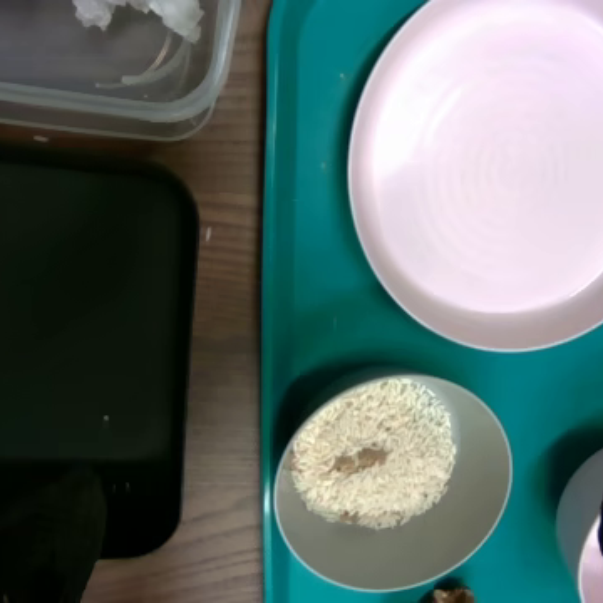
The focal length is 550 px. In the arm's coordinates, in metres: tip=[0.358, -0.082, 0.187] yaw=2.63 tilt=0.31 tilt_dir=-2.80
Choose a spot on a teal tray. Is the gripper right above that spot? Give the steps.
Teal tray: at (578, 394)
Spot straight below the gripper: (277, 288)
Gap right in the picture: about 0.180 m
Gap up in the picture: about -0.073 m
Picture right, in the arm's axes = (cos(yaw), sin(yaw)) = (cos(2.63), sin(2.63)) = (-0.872, 0.490)
Picture up, in the arm's axes = (-sin(yaw), cos(yaw)) = (-0.490, -0.872)
Move = gap right * picture right + gap up * picture up = 0.180 * (-0.872, 0.490) + (-0.073) * (-0.490, -0.872) = (-0.121, 0.152) m
New position = tip + move = (0.358, -0.082) + (-0.121, 0.152) = (0.237, 0.070) m
Length of the move = sqrt((-0.121)^2 + 0.152^2) = 0.194 m
Lined up (within 0.02 m)? 0.194 >= 0.02, so no
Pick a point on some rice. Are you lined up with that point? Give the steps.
Rice: at (374, 444)
Spot straight below the gripper: (277, 288)
Gap right in the picture: about 0.047 m
Gap up in the picture: about -0.085 m
Picture right, in the arm's axes = (cos(yaw), sin(yaw)) = (cos(2.63), sin(2.63)) = (-0.872, 0.490)
Picture up, in the arm's axes = (-sin(yaw), cos(yaw)) = (-0.490, -0.872)
Move = gap right * picture right + gap up * picture up = 0.047 * (-0.872, 0.490) + (-0.085) * (-0.490, -0.872) = (0.001, 0.097) m
New position = tip + move = (0.358, -0.082) + (0.001, 0.097) = (0.359, 0.015) m
Length of the move = sqrt(0.001^2 + 0.097^2) = 0.097 m
Lined up (within 0.02 m)? 0.097 >= 0.02, so no
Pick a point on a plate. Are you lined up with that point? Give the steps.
Plate: at (526, 139)
Spot straight below the gripper: (277, 288)
Gap right in the picture: about 0.128 m
Gap up in the picture: about 0.074 m
Picture right, in the arm's axes = (cos(yaw), sin(yaw)) = (cos(2.63), sin(2.63)) = (-0.872, 0.490)
Picture up, in the arm's axes = (-sin(yaw), cos(yaw)) = (-0.490, -0.872)
Move = gap right * picture right + gap up * picture up = 0.128 * (-0.872, 0.490) + 0.074 * (-0.490, -0.872) = (-0.148, -0.002) m
New position = tip + move = (0.358, -0.082) + (-0.148, -0.002) = (0.210, -0.084) m
Length of the move = sqrt((-0.148)^2 + (-0.002)^2) = 0.148 m
Lined up (within 0.02 m)? 0.148 >= 0.02, so no
